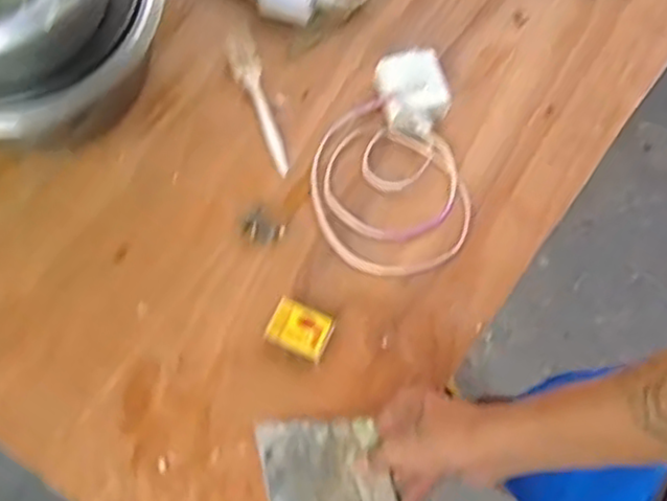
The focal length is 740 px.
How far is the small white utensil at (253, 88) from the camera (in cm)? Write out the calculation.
Edges: (234, 33), (283, 178)
Real size ≈ 14.2 cm
Size in the image = √((283 - 234)² + (178 - 33)²) = 153 px
Distance = focal length × real size / size in the image = 740 × 14.2 / 153 = 68.7 cm
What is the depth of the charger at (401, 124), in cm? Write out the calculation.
Edges: (393, 53), (393, 277)
Real size ≈ 19.7 cm
Size in the image = 277 - 53 = 224 px
Distance = focal length × real size / size in the image = 740 × 19.7 / 224 = 65.1 cm
